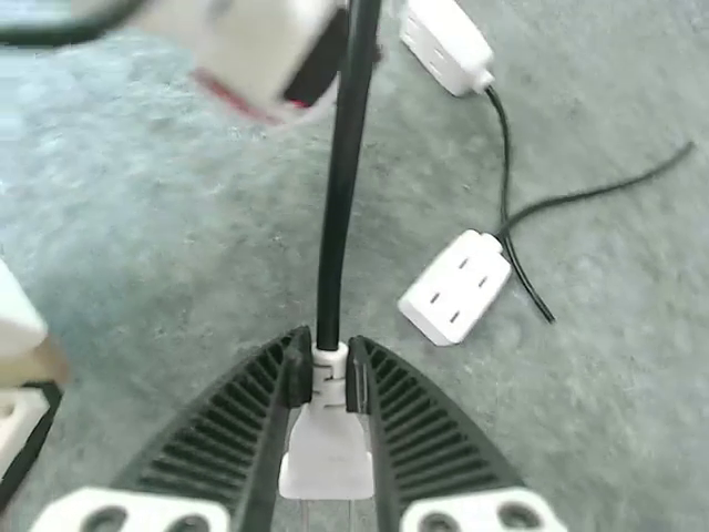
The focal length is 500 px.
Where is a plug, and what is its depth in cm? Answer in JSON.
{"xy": [456, 288], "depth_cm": 22.1}
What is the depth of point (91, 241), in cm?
23.3
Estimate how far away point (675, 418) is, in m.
0.238
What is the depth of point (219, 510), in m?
0.074
